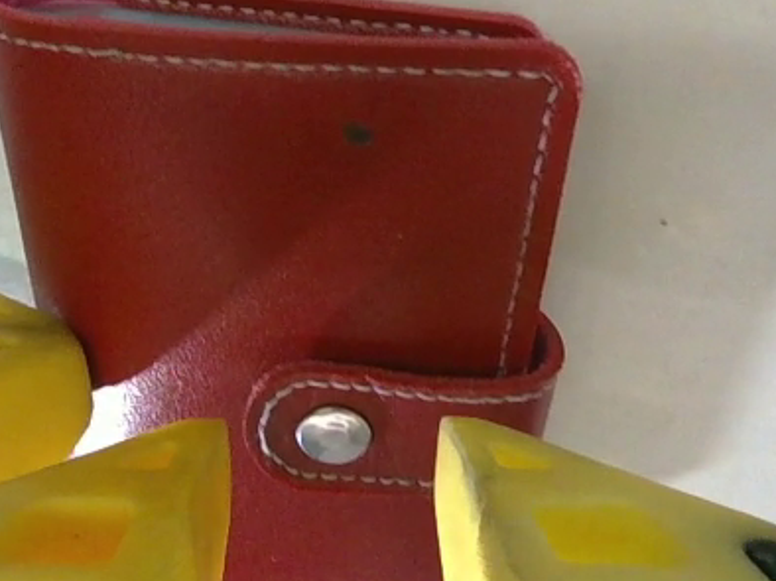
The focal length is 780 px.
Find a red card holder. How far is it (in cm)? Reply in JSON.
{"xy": [290, 195], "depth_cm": 9.3}
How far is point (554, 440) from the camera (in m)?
0.126
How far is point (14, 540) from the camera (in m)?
0.068
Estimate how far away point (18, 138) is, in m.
0.098
